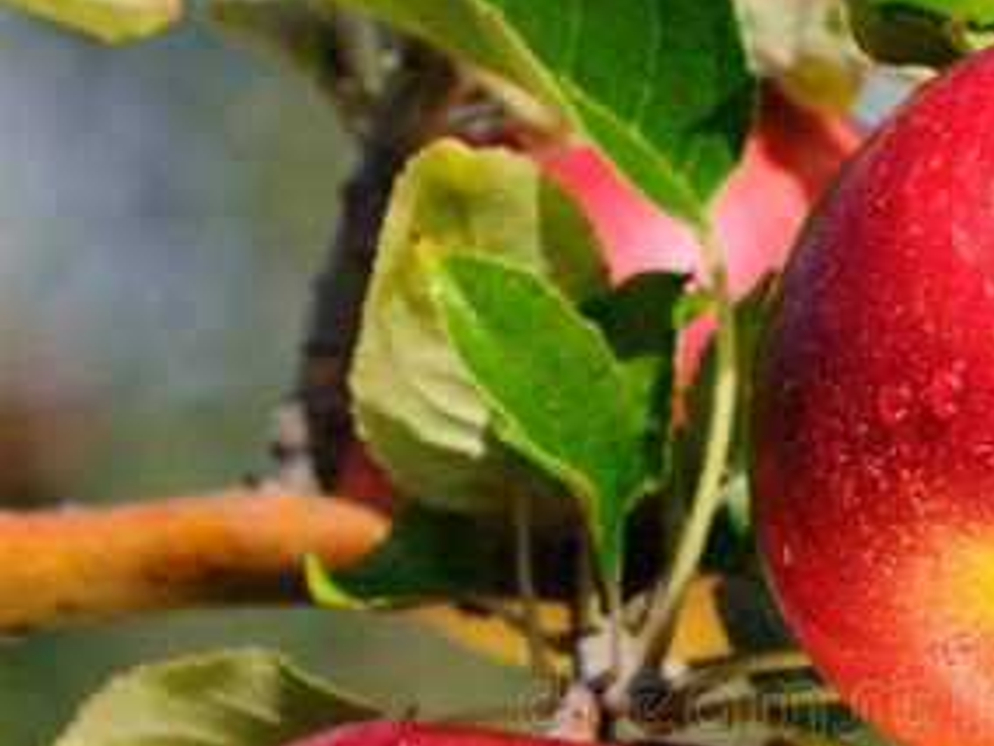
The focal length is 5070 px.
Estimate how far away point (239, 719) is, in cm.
52.2
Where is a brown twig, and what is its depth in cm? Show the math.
Position in the image: (348, 278)
Edges: (288, 488), (421, 50)
Apparent span = √((421 - 288)² + (488 - 50)²) = 458 px
Real span ≈ 5.1 cm
Distance = focal length · real span / apparent span = 5070 · 5.1 / 458 = 56.5 cm
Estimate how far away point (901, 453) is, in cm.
42.9
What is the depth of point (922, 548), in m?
0.43
